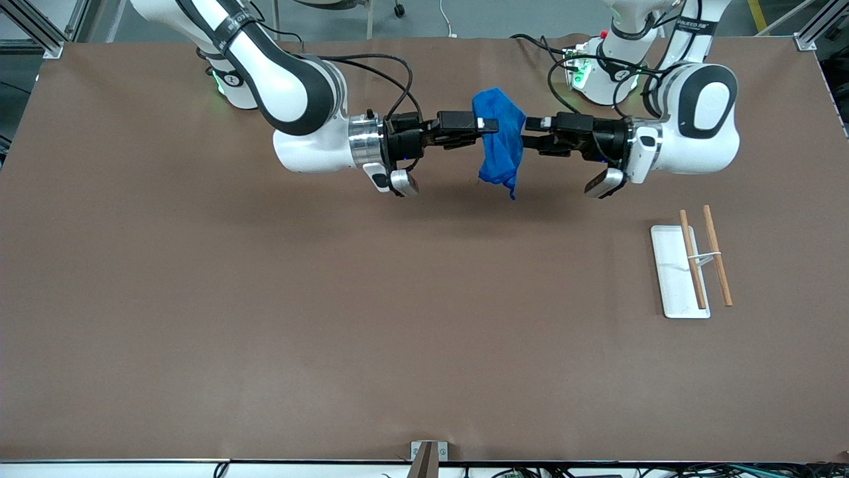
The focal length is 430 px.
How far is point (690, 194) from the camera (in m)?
1.182
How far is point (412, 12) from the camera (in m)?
2.529
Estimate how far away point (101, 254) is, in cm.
115.1
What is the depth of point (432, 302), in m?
1.090
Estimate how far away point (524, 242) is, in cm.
113.8
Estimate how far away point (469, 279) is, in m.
1.109
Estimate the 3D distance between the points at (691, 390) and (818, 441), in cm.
27.0
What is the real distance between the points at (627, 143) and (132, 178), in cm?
127.6
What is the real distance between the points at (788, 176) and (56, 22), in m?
3.416
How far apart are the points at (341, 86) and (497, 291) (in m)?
0.642
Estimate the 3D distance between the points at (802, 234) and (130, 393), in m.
1.734
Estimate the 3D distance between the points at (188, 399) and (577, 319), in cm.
95.4
